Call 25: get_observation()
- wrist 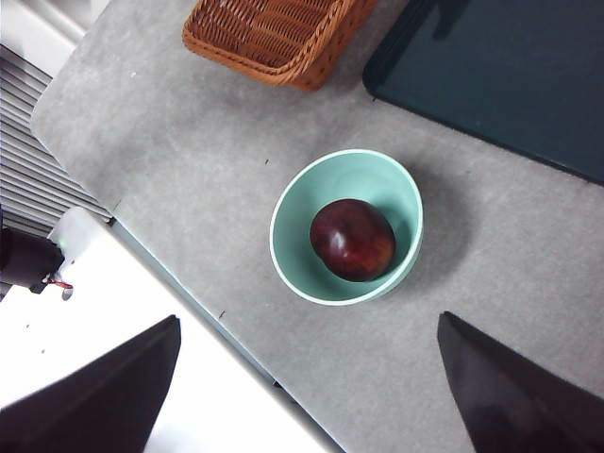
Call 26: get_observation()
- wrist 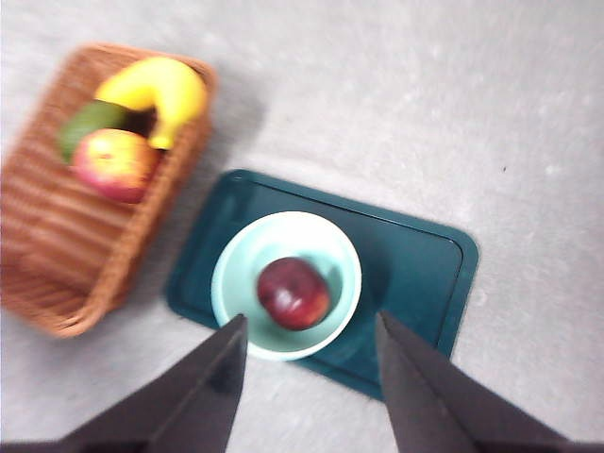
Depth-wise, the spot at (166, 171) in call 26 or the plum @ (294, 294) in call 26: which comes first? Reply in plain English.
The plum @ (294, 294) in call 26, I think.
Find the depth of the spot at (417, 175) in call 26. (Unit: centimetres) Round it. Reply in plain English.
Roughly 42 centimeters.
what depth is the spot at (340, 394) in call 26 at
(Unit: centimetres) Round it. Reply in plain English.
It's about 36 centimeters away.
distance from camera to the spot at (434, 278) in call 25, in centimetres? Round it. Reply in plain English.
Its depth is about 32 centimeters.
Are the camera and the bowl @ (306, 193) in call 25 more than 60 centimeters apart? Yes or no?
No
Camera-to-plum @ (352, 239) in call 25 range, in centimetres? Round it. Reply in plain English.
Its depth is about 30 centimeters.
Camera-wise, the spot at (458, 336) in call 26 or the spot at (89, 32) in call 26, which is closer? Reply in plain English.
It looks like the spot at (458, 336) in call 26 is nearer.
